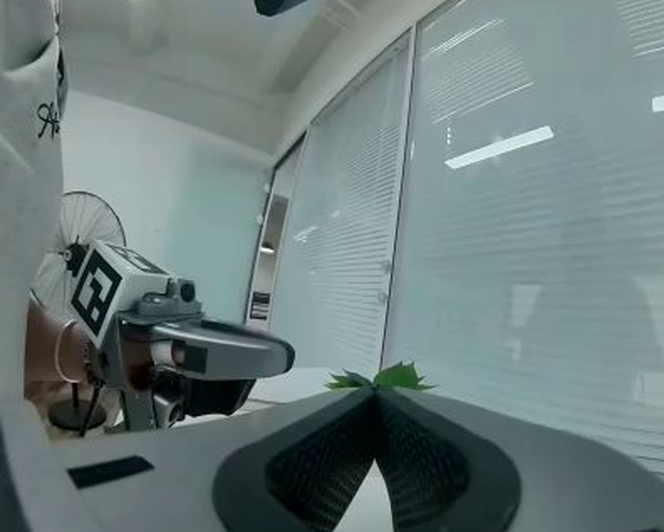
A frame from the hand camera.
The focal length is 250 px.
> What is the distance between the camera and point (173, 59)?
a. 3.88 meters
b. 0.67 meters
c. 1.20 meters
d. 2.16 meters
d. 2.16 meters
> Point (321, 94) closer than 4 meters to the lens?
a. No
b. Yes
b. Yes
> Which is the more faraway one, point (274, 302) or point (218, 200)?
a. point (218, 200)
b. point (274, 302)
a. point (218, 200)
